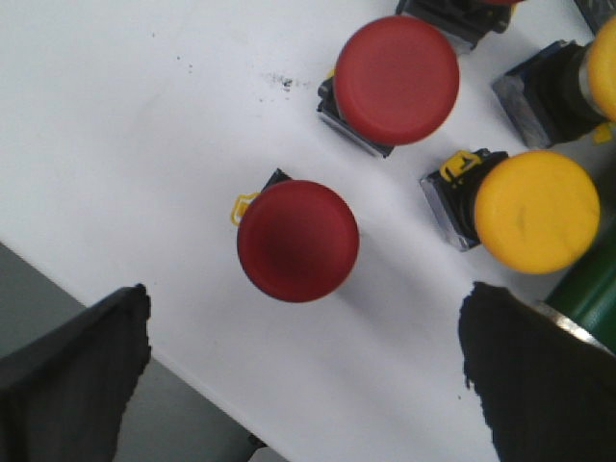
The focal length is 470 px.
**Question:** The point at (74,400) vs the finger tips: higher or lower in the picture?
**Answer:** Lower.

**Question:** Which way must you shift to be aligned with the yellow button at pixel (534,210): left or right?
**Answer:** Right.

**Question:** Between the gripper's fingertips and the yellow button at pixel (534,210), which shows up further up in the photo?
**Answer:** The yellow button at pixel (534,210).

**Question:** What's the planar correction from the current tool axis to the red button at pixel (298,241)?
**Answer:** 0.2 centimeters left; 1.2 centimeters up.

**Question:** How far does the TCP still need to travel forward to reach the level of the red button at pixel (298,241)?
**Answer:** Approximately 3.7 centimeters.

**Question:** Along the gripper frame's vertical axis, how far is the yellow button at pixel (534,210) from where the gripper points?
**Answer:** 2.1 centimeters up.

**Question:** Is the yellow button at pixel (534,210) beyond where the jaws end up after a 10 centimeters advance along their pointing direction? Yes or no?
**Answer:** No.

